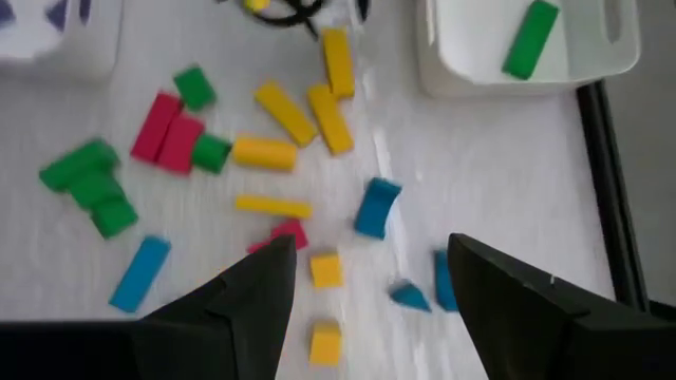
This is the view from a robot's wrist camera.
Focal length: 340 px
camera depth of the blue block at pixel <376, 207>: 14.4 inches
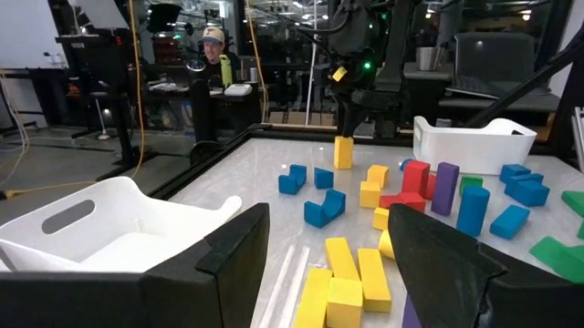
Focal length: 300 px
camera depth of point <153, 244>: 14.8 inches
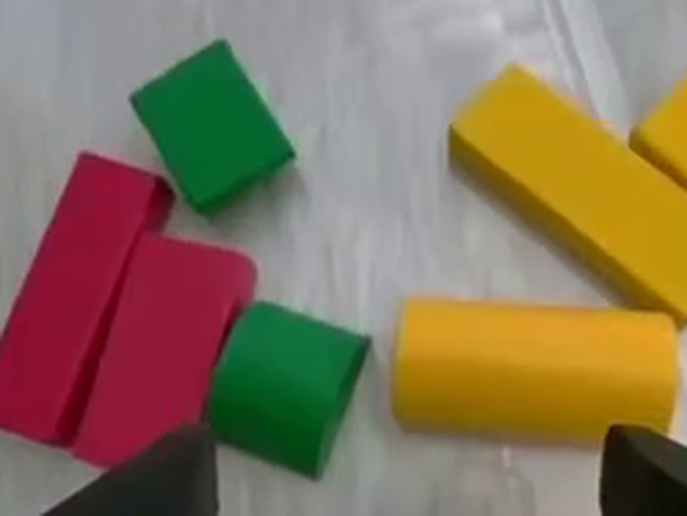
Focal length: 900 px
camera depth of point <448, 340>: 7.8 inches
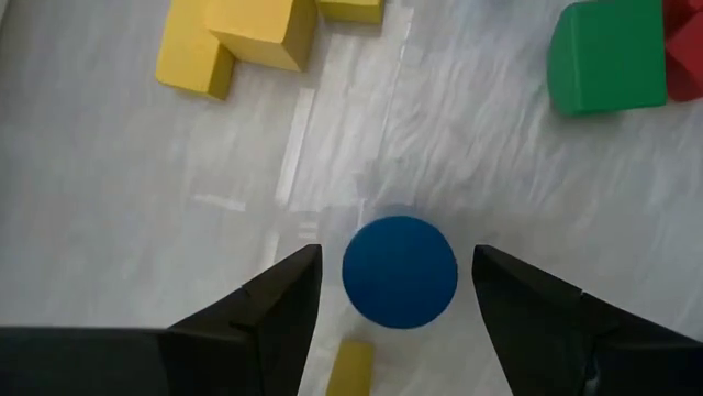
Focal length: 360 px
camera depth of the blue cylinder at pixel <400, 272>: 3.6 inches
